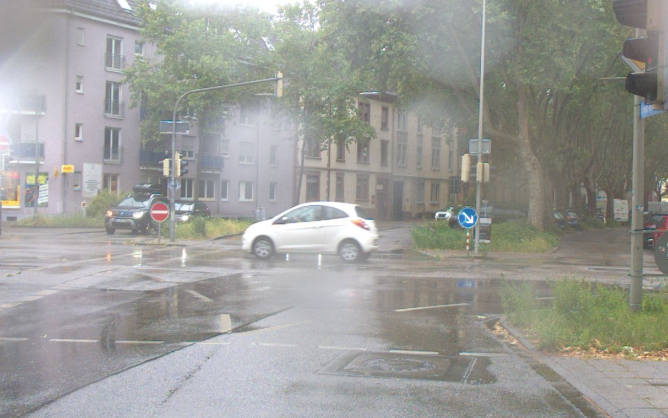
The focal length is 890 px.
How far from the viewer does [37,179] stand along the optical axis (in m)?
53.4

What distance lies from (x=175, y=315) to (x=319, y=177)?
153ft

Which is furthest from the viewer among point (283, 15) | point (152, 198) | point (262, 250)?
point (283, 15)

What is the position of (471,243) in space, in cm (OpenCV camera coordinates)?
(500, 119, 3210)

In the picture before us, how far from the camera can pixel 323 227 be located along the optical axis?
22.8 meters

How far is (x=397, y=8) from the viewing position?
111ft

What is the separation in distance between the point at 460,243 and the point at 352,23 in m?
9.55

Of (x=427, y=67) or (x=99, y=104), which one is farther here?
(x=99, y=104)

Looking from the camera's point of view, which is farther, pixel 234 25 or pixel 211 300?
pixel 234 25

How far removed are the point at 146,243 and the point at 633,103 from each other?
2405 centimetres

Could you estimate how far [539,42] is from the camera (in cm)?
3406

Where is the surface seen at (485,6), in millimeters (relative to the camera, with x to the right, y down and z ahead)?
(5074, -6471, 29593)

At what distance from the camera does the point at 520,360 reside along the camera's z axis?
28.4ft

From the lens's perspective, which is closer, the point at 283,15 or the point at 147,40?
the point at 147,40

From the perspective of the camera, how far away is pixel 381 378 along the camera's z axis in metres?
7.61

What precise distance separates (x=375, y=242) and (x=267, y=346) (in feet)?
44.5

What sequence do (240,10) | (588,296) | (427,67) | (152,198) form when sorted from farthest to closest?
(240,10) → (427,67) → (152,198) → (588,296)

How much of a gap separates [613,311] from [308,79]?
5353 cm

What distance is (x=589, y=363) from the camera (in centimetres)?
852

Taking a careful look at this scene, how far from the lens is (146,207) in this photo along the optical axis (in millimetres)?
29939

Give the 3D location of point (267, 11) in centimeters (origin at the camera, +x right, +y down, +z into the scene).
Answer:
(-432, -1228, 5832)

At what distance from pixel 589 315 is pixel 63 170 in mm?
47056

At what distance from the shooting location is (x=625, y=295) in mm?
11649
